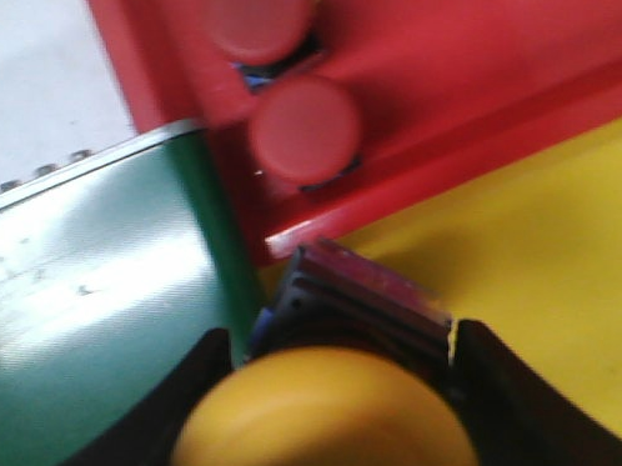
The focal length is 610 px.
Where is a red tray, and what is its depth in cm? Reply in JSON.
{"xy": [486, 41], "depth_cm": 28.4}
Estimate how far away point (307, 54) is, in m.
0.259
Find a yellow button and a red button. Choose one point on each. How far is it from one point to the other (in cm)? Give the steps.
Yellow button: at (327, 432), depth: about 7.0 cm
Red button: at (259, 4), depth: about 21.0 cm
Gap across the image: about 9.8 cm
Depth gap = 21.0 - 7.0 = 14.0 cm
Straight-line distance = sqrt(gap across the image^2 + depth gap^2) = sqrt(9.8^2 + 14.0^2) = 17.1 cm
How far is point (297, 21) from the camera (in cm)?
21.1
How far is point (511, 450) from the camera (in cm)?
8.2
